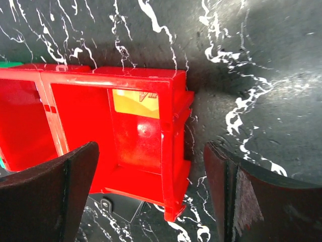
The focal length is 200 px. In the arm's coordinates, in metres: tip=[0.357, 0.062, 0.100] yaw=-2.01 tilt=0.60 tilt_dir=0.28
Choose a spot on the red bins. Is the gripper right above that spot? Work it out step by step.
Red bins: pixel (173, 152)
Going straight down, the gripper lands at: (157, 137)
Offset right in the image ≈ 0.012 m
Offset up in the image ≈ -0.014 m
Image right, in the arm's axes = (cos(yaw), sin(yaw)) = (cos(-2.01), sin(-2.01)) = (-0.425, -0.905)
Image up, in the arm's axes = (-sin(yaw), cos(yaw)) = (0.905, -0.425)
Move = offset right × image right + offset up × image up = 0.012 × (-0.425, -0.905) + (-0.014) × (0.905, -0.425) = (-0.018, -0.005) m
Goal = tip + move = (0.357, 0.062) + (-0.018, -0.005) = (0.339, 0.057) m
Length of the move = √((-0.018)² + (-0.005)²) = 0.019 m
Lined up (within 0.02 m)? 0.019 < 0.02, so yes
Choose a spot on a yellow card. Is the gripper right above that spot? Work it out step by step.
Yellow card: pixel (136, 103)
Going straight down, the gripper lands at: (157, 137)
Offset right in the image ≈ -0.057 m
Offset up in the image ≈ -0.001 m
Image right, in the arm's axes = (cos(yaw), sin(yaw)) = (cos(-2.01), sin(-2.01)) = (-0.425, -0.905)
Image up, in the arm's axes = (-sin(yaw), cos(yaw)) = (0.905, -0.425)
Move = offset right × image right + offset up × image up = -0.057 × (-0.425, -0.905) + (-0.001) × (0.905, -0.425) = (0.023, 0.052) m
Goal = tip + move = (0.357, 0.062) + (0.023, 0.052) = (0.380, 0.114) m
Length of the move = √(0.023² + 0.052²) = 0.057 m
Lined up (within 0.02 m)? 0.057 ≥ 0.02, so no
